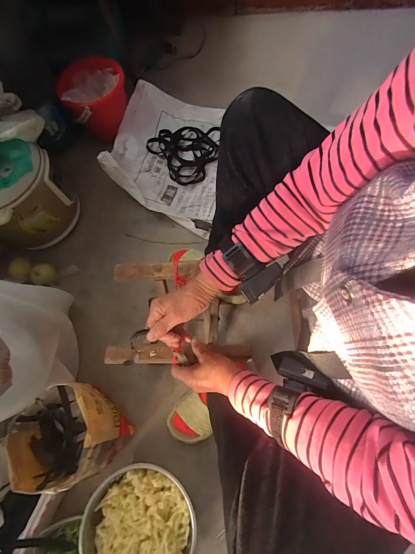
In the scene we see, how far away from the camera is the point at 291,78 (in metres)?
1.051

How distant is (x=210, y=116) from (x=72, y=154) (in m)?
0.528

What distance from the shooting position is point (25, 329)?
23.69 inches

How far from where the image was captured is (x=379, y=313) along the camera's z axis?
17.3cm

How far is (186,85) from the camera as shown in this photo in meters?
1.204

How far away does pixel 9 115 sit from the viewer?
709 mm

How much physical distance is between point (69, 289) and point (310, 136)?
76.9cm

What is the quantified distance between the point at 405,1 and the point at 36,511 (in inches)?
81.99

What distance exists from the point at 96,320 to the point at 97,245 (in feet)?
0.793

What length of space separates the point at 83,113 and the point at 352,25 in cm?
110.2

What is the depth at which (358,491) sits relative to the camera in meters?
0.270

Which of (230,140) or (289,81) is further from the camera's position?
(289,81)

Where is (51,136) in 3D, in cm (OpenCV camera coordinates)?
(-54.3, -49.1, 95.7)

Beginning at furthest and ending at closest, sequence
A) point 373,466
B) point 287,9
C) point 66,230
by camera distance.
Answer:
point 287,9
point 66,230
point 373,466

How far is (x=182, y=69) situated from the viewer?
1.169 m

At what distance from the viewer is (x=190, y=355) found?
0.509 meters

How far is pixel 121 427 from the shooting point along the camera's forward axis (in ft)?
2.164

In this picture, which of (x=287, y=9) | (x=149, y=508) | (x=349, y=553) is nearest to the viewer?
(x=349, y=553)

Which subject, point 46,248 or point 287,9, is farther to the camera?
point 287,9

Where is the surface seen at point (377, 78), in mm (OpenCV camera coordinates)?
(635, -738, 1021)

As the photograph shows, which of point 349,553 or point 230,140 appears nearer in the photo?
point 349,553

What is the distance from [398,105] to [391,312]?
0.590ft

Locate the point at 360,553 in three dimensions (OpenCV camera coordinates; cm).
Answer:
(16.0, 28.8, 28.6)
